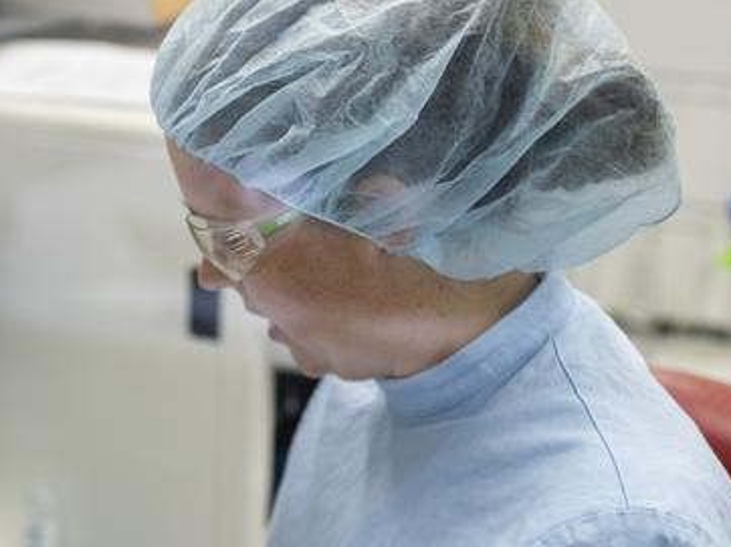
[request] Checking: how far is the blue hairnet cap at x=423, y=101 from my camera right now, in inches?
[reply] It's 66.5 in away.
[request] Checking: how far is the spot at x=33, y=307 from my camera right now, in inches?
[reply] It's 96.6 in away.
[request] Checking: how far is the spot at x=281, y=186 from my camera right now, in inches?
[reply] It's 68.0 in away.
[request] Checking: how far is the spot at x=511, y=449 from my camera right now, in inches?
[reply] It's 68.6 in away.
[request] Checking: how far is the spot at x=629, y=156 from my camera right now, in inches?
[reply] It's 67.5 in away.
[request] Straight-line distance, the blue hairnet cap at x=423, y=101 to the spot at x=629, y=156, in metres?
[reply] Close to 0.116 m.
